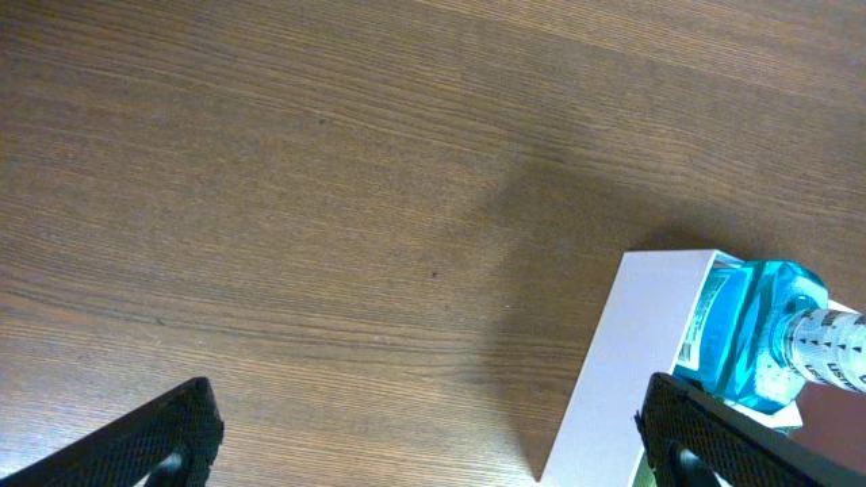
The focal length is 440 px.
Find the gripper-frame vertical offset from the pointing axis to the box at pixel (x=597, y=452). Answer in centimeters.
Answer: down: 17.5 centimeters
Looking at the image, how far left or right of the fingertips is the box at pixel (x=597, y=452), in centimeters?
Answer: right: 10.7 centimeters
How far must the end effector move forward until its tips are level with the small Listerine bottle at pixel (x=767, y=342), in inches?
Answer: 3.7 inches
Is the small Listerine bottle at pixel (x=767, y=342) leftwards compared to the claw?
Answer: no
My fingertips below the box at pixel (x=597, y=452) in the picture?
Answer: no
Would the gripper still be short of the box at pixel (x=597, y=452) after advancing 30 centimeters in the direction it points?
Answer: no
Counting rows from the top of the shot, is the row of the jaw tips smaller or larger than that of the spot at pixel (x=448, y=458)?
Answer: smaller
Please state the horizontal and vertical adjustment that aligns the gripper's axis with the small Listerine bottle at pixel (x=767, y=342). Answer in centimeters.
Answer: right: 15.9 centimeters; down: 6.1 centimeters
